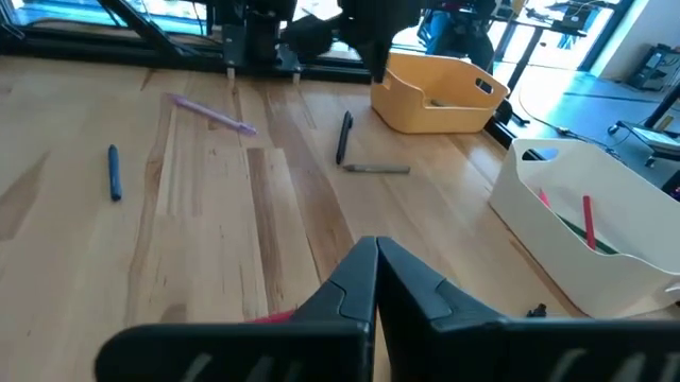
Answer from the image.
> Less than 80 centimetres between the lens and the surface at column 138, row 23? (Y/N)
Y
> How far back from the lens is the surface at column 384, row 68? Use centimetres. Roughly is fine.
40 centimetres
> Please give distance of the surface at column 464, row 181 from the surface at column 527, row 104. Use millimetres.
3313 millimetres
